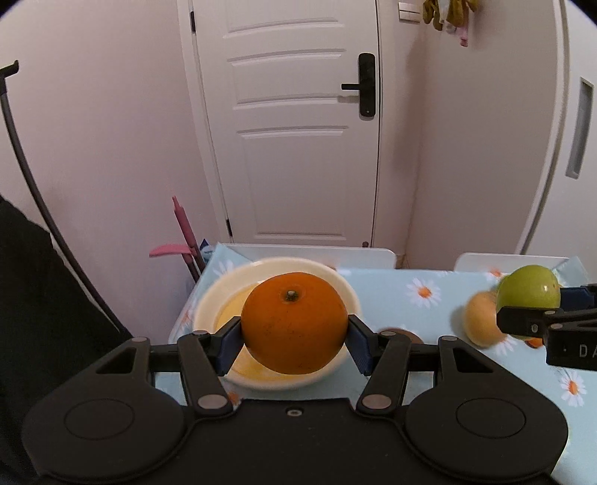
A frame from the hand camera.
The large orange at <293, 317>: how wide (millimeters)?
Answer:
51 mm
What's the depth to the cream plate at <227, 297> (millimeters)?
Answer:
370 mm
